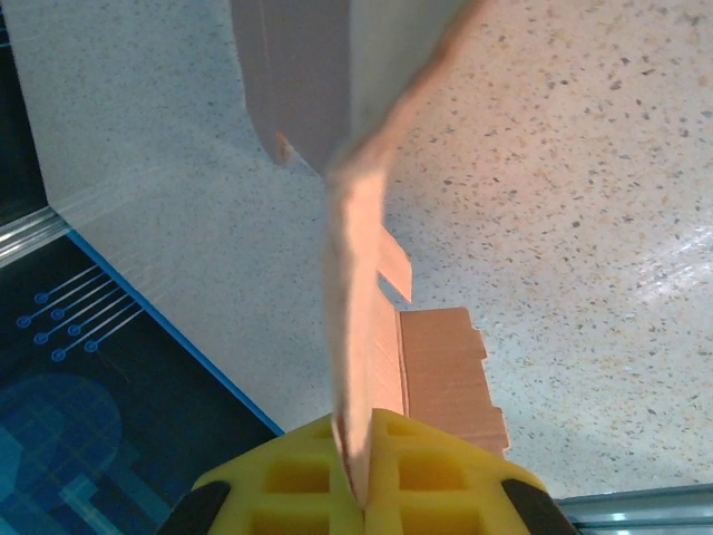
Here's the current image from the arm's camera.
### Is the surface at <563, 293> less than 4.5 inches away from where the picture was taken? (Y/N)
N

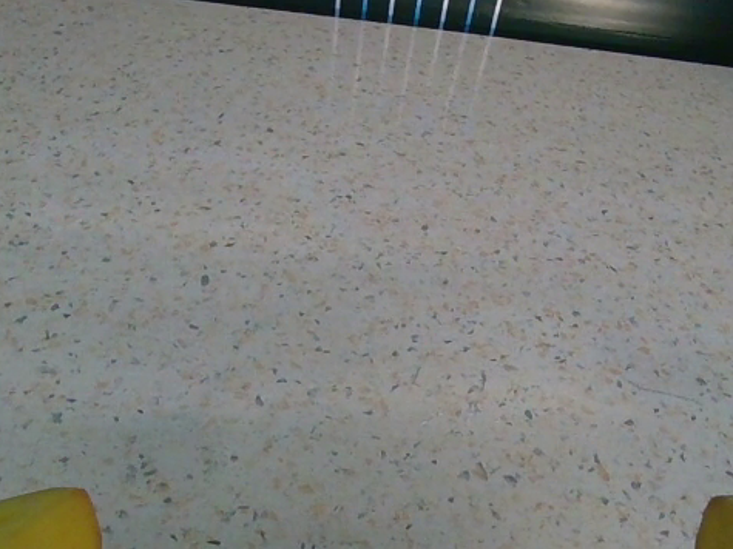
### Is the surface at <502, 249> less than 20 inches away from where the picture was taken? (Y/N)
Y

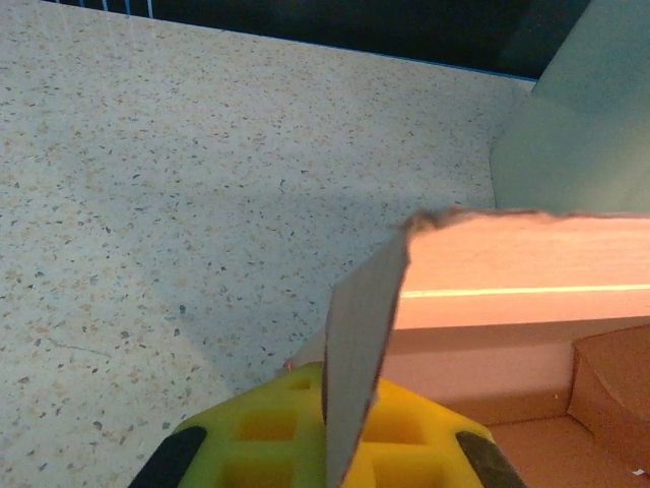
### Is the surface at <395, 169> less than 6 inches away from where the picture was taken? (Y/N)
N

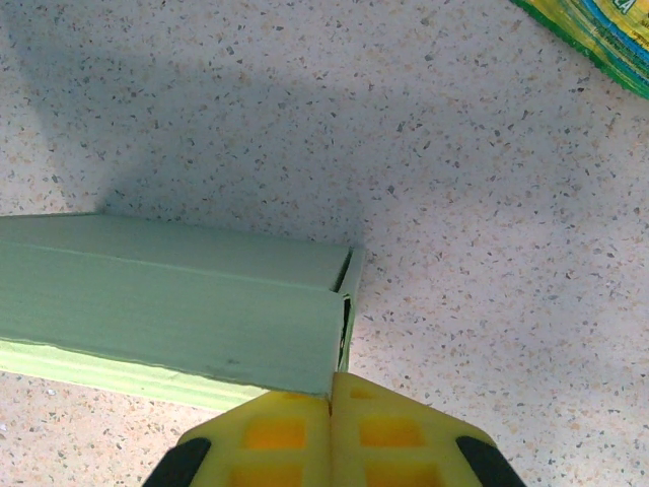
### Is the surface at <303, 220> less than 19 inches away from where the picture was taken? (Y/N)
Y

